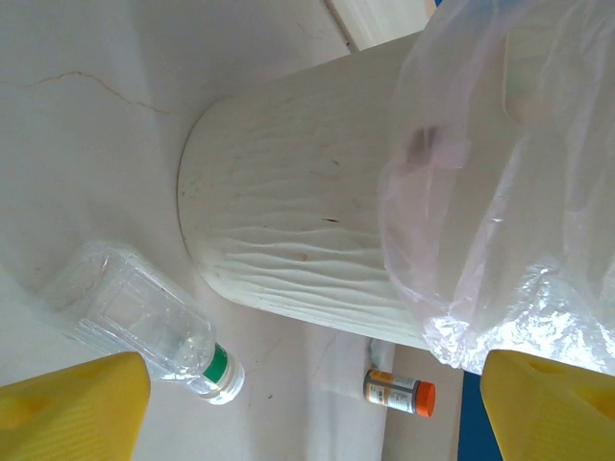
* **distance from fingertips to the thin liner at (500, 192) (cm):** 11.2
